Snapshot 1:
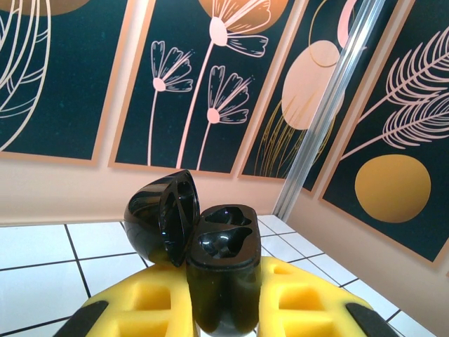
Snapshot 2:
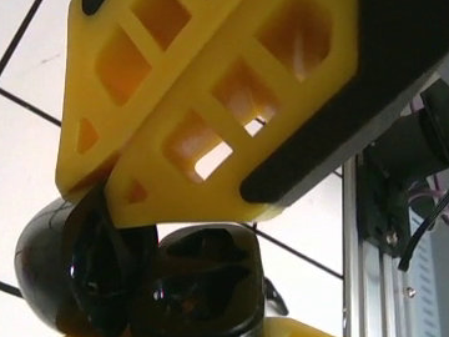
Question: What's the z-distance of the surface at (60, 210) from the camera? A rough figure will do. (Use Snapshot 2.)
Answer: The camera is 8 cm from the surface at (60, 210).

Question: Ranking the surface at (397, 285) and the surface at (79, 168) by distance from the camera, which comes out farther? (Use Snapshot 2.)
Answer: It's the surface at (397, 285).

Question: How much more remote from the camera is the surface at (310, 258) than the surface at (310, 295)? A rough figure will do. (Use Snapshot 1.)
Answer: About 62 cm.

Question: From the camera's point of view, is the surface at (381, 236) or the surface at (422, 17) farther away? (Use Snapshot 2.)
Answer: The surface at (381, 236) is further away.

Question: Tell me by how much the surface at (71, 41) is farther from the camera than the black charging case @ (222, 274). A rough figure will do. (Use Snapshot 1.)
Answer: I'd say 35 cm.

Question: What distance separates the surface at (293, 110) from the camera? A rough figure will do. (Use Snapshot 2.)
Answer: Depth: 7 cm.

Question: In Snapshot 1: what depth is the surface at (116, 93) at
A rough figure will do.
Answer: That's 48 cm.

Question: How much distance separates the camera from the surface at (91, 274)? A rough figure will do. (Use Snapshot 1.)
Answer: The camera is 40 cm from the surface at (91, 274).

